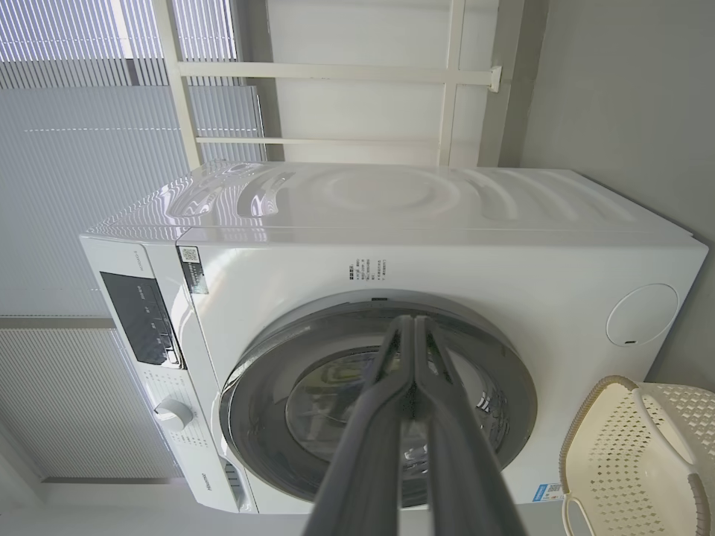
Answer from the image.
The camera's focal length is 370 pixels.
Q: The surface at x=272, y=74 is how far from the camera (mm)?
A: 988 mm
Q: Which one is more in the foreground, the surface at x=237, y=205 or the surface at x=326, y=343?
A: The surface at x=326, y=343
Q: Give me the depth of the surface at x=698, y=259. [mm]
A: 419 mm
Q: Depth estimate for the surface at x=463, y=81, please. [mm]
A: 963 mm
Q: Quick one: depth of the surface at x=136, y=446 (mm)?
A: 1848 mm
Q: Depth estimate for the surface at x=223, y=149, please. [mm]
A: 1155 mm
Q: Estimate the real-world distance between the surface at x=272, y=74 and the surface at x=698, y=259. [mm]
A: 1008 mm
